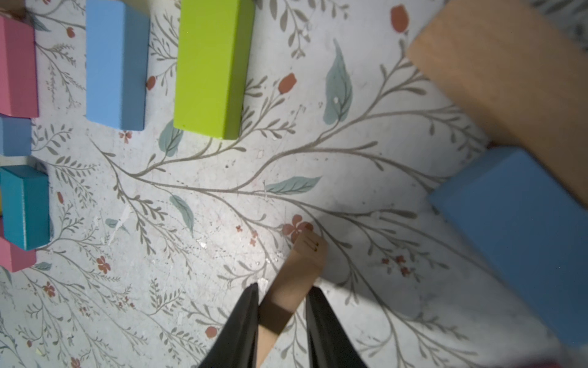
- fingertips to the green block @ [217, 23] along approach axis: 4.6 cm.
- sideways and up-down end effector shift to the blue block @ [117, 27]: Left: 8.8 cm and up: 10.6 cm.
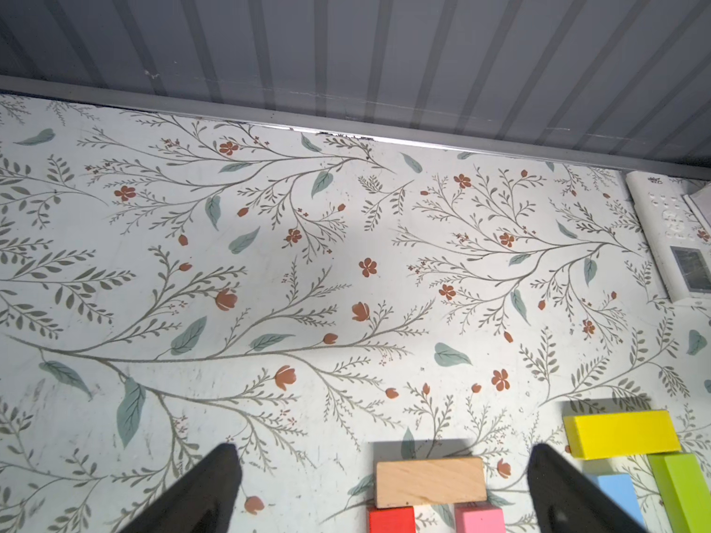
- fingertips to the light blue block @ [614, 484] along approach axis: 8.0 cm.
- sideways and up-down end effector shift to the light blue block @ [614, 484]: Right: 17.1 cm and down: 14.2 cm.
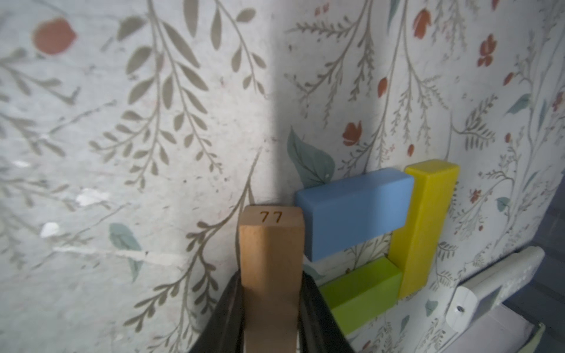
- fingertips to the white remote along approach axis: 7.7 cm.
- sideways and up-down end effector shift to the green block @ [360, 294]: Right: 5.0 cm and down: 2.4 cm.
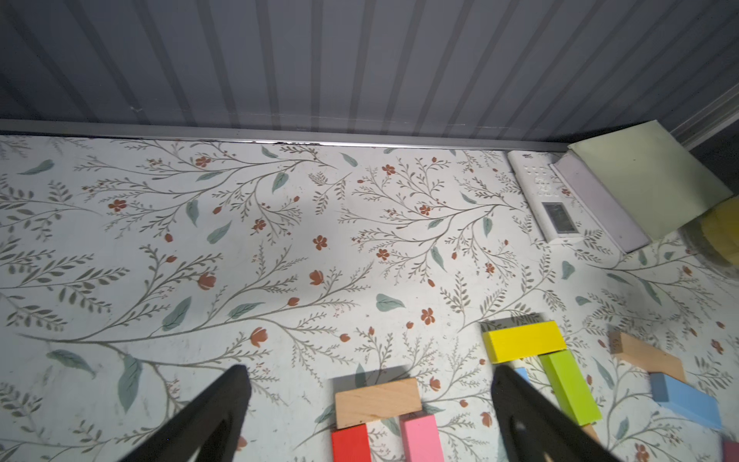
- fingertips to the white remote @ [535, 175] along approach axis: 33.2 cm.
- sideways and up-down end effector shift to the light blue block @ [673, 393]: Right: 33.3 cm and down: 18.9 cm.
